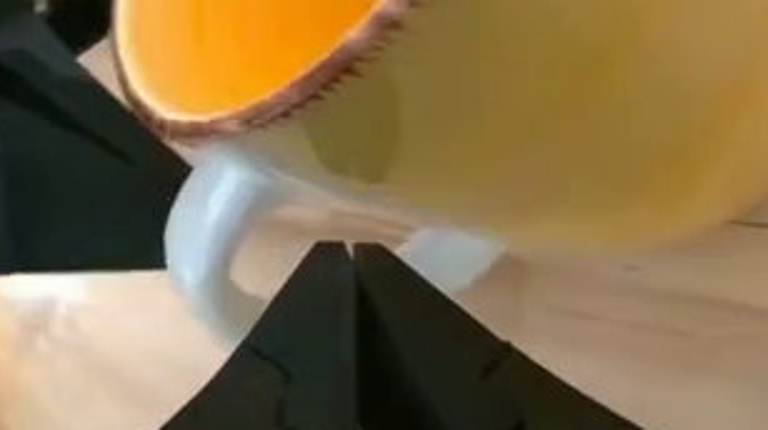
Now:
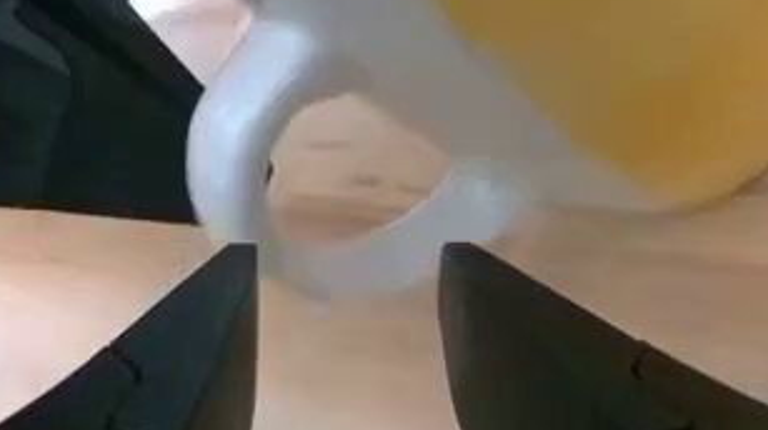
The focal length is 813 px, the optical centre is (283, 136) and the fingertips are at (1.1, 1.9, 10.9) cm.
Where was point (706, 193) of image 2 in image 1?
[694, 231]
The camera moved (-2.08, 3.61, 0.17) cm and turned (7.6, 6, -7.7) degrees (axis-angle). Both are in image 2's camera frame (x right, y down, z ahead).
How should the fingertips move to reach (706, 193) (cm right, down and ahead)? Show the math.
Same point in image 1: (694, 231)
Lens distortion: small
Corrected for the turn = (694, 231) rotated by (-7.6, -6, 7.7) degrees = (579, 384)
Disparity in y = 384 - 193 = 191 px
Pixels from centre = 384 - 136 = 248 px
Depth = (focal length * move down - pixels from centre * move ahead) / disparity = (813 * 3.61 - 248 * 0.17) / 191 = (2934.93 - 42.16) / 191 = 2892.77 / 191 = 15.1 cm
Right of the camera = (x - centre x) * depth / focal length = (706 - 283) * 15.1 / 813 = 7.9 cm
Down from the camera = (y - centre y) * depth / focal length = (193 - 136) * 15.1 / 813 = 1.1 cm
Offset = (right, down, depth) - fingertips = (7.9, 1.1, 15.1) - (1.1, 1.9, 10.9) = (6.8, -0.8, 4.2) cm
Between the fingers? no
